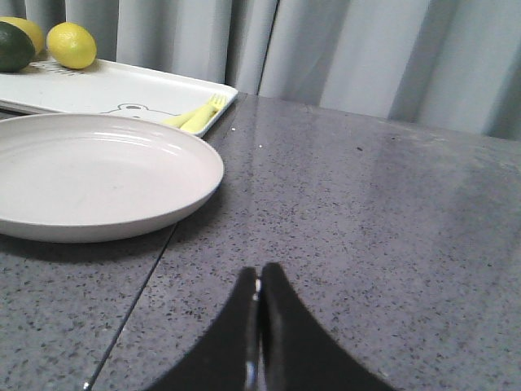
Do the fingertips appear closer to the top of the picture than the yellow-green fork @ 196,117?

No

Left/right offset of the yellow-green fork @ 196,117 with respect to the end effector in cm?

7.6 cm to the left

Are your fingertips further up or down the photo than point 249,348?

Up

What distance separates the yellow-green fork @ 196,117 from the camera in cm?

Roughly 48.8 cm

